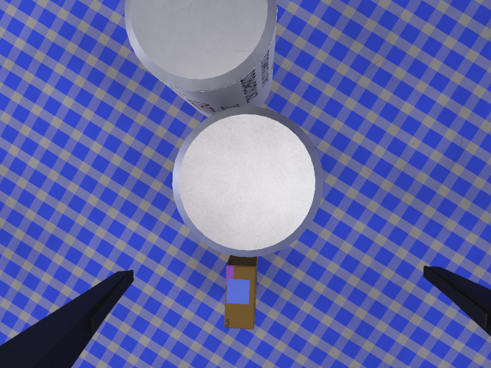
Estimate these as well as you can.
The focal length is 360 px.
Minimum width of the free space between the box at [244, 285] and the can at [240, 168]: 20 millimeters
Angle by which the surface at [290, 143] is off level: 0 degrees
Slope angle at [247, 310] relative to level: 0 degrees
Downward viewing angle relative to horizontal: 86 degrees
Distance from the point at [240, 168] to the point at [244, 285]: 94 millimeters
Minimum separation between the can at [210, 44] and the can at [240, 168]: 9 millimeters
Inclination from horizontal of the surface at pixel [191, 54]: 0 degrees
